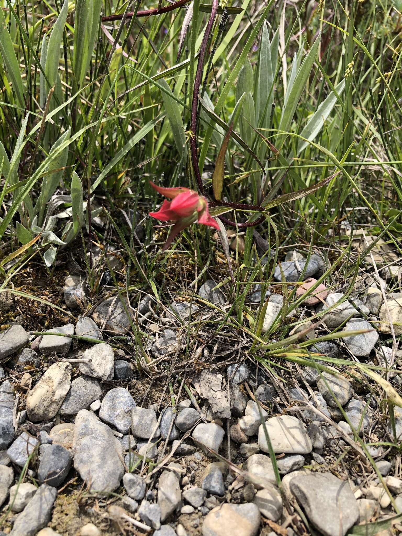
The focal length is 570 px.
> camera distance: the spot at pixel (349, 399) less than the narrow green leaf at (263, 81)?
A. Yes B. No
A. Yes
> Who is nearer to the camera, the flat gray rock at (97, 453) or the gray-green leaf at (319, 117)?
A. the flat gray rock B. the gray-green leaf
A. the flat gray rock
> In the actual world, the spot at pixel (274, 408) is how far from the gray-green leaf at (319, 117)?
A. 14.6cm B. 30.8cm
B. 30.8cm
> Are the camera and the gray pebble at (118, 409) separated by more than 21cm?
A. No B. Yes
B. Yes
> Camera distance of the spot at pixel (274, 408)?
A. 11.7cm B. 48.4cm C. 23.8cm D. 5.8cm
B. 48.4cm
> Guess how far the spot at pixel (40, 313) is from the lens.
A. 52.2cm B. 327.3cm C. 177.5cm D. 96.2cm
A. 52.2cm
